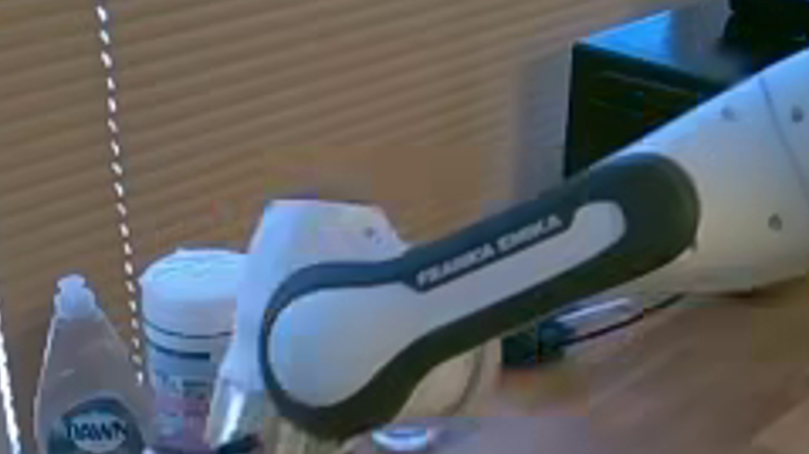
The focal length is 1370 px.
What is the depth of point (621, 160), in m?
0.725
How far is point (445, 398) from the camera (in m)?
0.817
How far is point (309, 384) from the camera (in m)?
0.763
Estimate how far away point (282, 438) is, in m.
0.884
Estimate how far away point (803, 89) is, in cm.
70.5
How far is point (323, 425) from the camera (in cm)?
77.5
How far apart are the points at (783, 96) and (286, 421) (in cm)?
35.7
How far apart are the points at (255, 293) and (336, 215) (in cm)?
7.2
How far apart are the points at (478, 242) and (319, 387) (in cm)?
11.9
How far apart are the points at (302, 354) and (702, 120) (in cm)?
24.9
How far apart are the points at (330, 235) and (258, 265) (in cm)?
5.2
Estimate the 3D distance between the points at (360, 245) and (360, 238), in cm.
0.4
